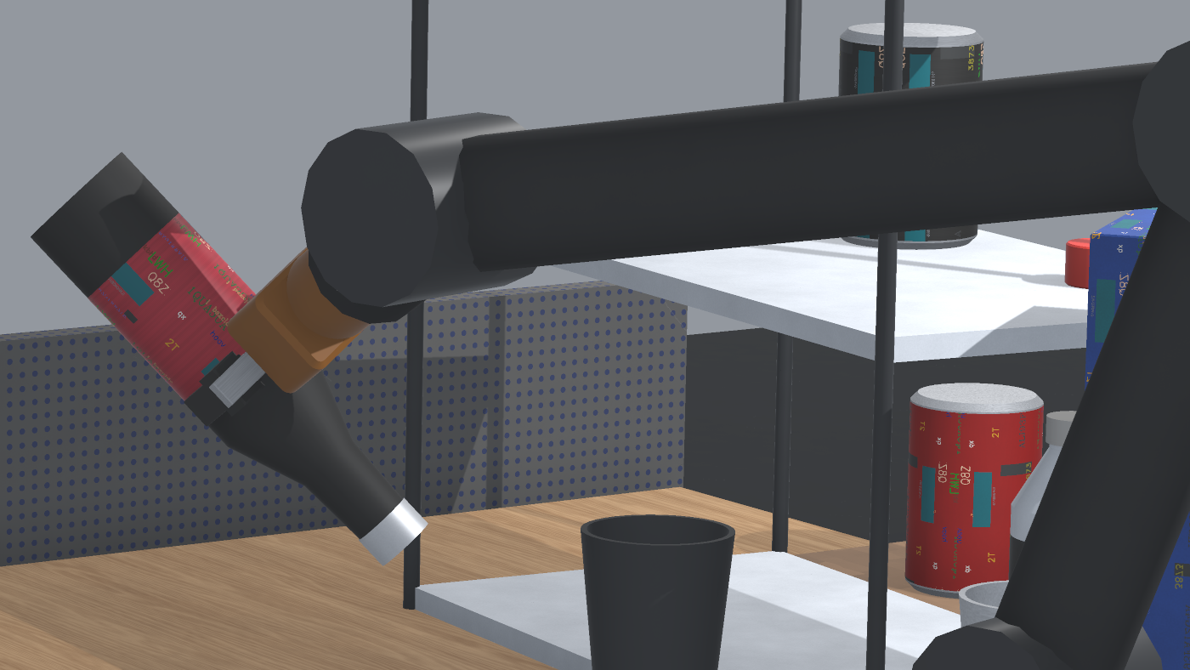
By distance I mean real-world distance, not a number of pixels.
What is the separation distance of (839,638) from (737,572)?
0.171 m

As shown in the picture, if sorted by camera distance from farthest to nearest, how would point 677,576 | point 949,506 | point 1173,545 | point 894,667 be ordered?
point 949,506, point 894,667, point 677,576, point 1173,545

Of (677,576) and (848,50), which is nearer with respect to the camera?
(677,576)

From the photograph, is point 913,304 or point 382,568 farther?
point 382,568

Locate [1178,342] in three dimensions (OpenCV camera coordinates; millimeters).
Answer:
(242, 3, 2293)

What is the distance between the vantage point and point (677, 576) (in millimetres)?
2638

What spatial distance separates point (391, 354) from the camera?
3.239m

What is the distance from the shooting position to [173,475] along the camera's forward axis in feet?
10.379

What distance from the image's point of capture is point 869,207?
7.694ft

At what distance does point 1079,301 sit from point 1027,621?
1.187 feet

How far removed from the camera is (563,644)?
9.402 ft

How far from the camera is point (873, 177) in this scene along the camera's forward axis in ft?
7.667

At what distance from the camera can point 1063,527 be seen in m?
2.337

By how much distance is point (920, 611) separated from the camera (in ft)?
9.722

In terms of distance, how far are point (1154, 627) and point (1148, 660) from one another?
67 mm

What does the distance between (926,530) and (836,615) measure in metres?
0.125

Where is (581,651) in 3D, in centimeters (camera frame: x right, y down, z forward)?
(-0.7, 16.3, 285.1)

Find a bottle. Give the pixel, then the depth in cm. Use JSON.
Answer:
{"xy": [191, 336], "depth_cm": 262.6}
